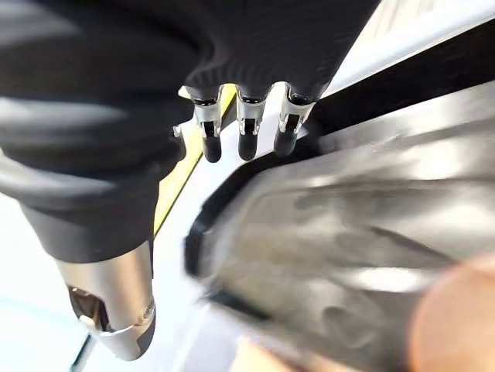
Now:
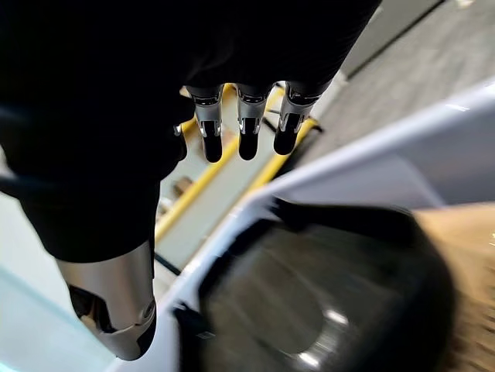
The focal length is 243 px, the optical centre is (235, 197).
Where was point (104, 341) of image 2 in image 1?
on the gripper
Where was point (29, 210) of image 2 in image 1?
on the gripper
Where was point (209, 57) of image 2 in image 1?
on the gripper
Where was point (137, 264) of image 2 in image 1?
on the gripper
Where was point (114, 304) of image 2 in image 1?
on the gripper
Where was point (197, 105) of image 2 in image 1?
on the gripper
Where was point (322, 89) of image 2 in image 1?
on the gripper
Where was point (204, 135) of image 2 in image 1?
on the gripper
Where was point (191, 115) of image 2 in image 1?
on the gripper
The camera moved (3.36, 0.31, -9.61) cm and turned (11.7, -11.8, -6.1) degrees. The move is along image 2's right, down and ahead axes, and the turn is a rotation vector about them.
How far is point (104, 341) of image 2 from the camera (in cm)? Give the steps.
Match in image 1: it moves with the camera, so can't triangulate
Depth by eye ≈ 8.3 cm
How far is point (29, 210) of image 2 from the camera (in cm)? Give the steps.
Match in image 1: it moves with the camera, so can't triangulate
Depth by eye ≈ 5.5 cm
